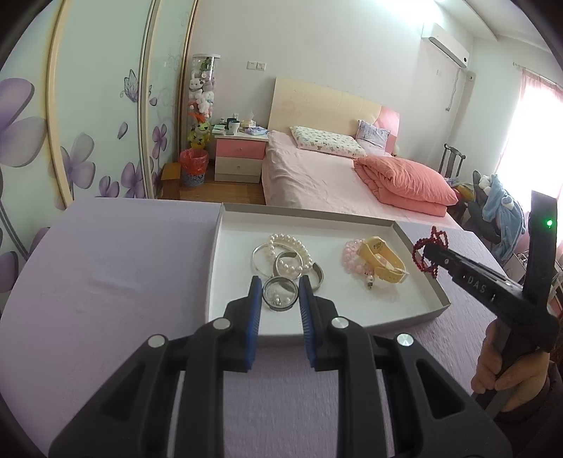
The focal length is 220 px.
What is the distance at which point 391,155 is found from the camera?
2041mm

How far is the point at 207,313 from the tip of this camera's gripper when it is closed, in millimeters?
93

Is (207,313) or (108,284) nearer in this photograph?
(207,313)

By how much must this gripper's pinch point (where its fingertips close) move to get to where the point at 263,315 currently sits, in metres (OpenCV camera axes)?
(-0.019, 0.059, 0.093)

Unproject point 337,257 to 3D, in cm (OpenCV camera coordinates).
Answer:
(8.6, 4.1, 32.1)

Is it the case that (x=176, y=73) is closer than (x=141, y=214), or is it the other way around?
(x=141, y=214)

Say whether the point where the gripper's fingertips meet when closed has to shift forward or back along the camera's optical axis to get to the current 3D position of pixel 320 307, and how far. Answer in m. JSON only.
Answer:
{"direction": "back", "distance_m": 0.042}

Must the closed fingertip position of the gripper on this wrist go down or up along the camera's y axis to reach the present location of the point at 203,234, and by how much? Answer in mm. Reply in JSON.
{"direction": "up", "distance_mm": 29}

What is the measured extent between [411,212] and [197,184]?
1700 mm

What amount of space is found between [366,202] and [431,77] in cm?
230.5

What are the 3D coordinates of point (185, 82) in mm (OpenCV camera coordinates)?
(-875, -1360, 1509)

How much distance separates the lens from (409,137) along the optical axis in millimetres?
2224

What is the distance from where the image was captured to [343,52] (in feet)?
5.10

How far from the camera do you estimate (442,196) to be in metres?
1.18

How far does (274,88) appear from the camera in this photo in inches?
67.33

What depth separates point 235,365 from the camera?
2.42 inches

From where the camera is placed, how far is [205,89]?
1.50 m

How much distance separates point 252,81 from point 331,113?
846mm

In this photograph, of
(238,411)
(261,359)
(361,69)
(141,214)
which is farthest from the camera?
(361,69)

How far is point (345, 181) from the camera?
4.485 feet

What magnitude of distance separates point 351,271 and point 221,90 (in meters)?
2.06

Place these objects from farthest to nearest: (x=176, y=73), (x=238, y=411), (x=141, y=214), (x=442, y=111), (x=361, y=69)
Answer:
(x=442, y=111) → (x=361, y=69) → (x=176, y=73) → (x=141, y=214) → (x=238, y=411)

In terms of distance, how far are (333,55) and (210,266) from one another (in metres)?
2.30

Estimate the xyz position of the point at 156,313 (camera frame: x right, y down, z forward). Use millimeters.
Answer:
(-136, 91, 195)

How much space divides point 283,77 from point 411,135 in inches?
68.27

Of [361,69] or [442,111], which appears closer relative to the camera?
[361,69]

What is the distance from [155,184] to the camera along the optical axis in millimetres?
1430
